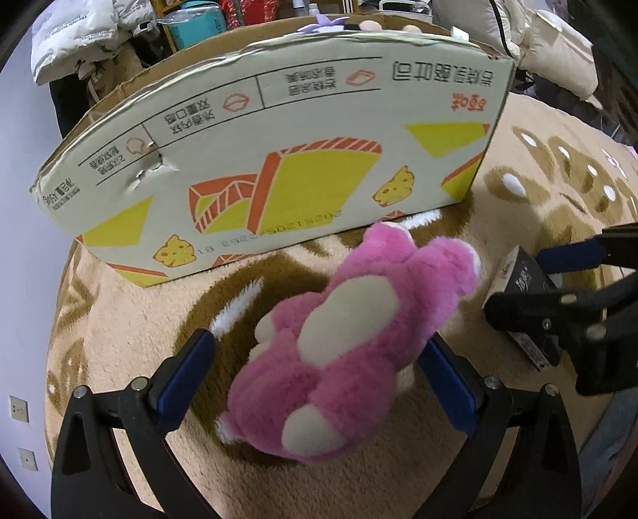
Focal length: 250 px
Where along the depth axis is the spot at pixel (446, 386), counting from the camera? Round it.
7 centimetres

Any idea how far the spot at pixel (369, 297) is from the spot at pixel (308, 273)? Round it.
6 centimetres

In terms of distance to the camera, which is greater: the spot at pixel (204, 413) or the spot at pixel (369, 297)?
the spot at pixel (204, 413)

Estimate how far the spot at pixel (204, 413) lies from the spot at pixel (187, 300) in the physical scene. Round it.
7 centimetres

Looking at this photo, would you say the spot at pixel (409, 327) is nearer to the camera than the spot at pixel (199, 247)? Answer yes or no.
yes

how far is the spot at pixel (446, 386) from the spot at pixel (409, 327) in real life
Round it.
3 centimetres

